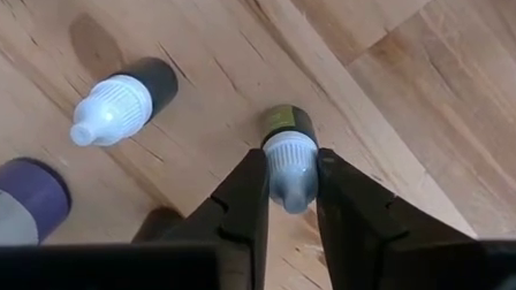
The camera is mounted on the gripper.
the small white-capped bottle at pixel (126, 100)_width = 17 mm.
